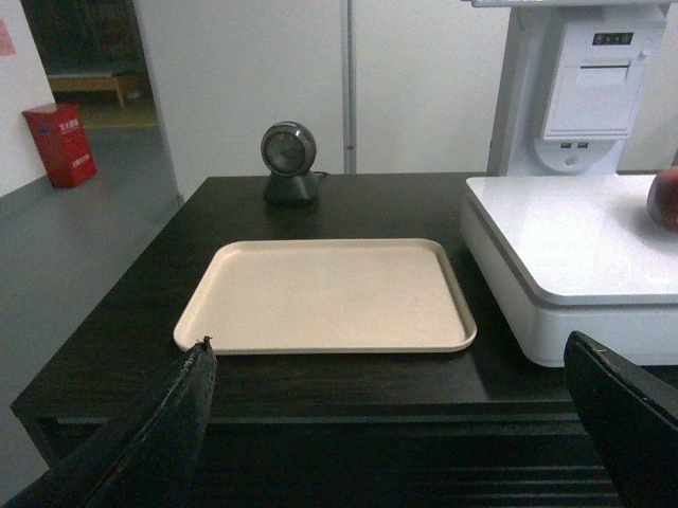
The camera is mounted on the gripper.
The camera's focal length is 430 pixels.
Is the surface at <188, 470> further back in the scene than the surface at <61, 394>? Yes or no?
No.
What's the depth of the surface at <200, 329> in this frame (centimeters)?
The camera is 44.3 centimeters from the surface at <200, 329>.
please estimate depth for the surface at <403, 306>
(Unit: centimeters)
About 47.2 centimeters from the camera.
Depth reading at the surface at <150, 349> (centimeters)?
The depth is 42.3 centimeters.
